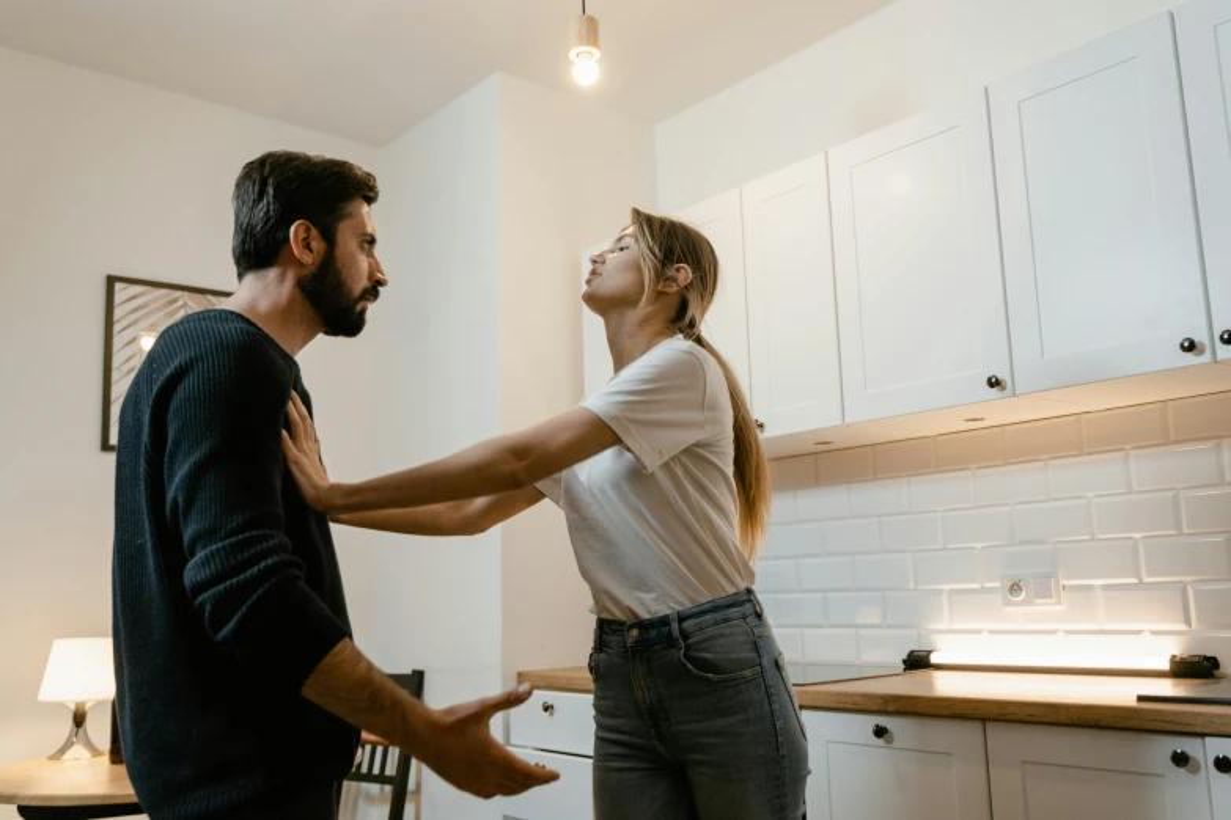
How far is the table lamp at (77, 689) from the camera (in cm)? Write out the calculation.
Opposite edges: (75, 637), (75, 760)
Physical size ~ 33.5 cm
Apparent size = 760 - 637 = 123 px
Focal length ~ 1050 px
Depth = focal length * physical size / apparent size = 1050 * 33.5 / 123 = 286.0 cm
